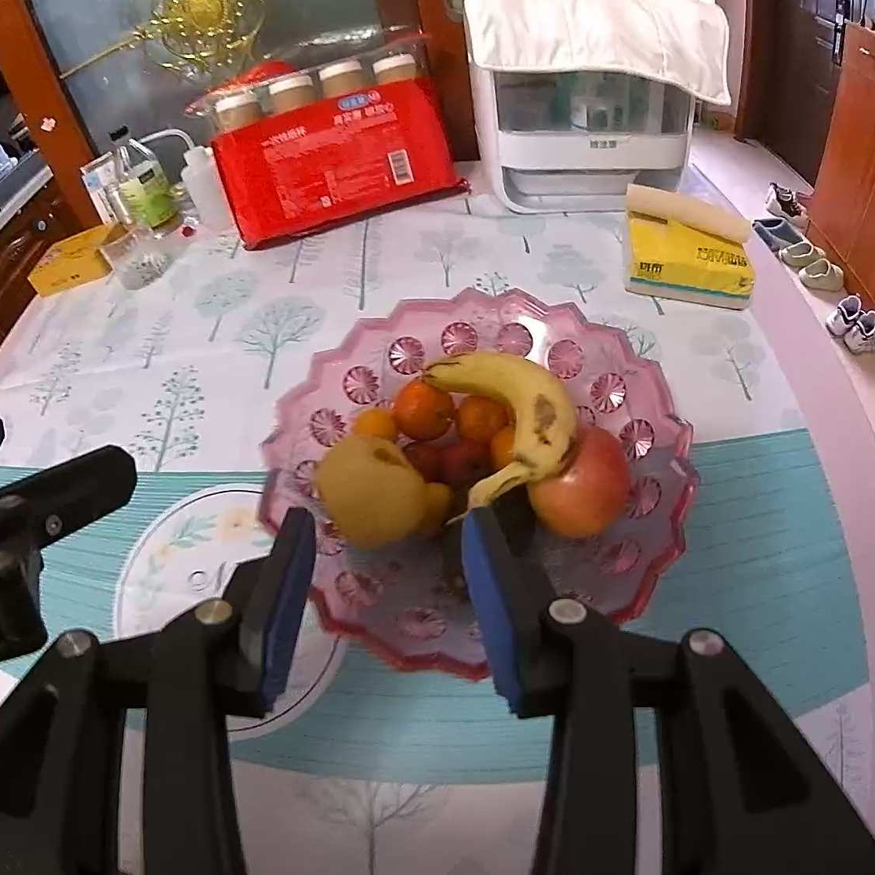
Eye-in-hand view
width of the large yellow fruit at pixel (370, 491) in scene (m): 0.055
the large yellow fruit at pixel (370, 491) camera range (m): 0.264
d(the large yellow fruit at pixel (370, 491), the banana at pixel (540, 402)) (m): 0.106
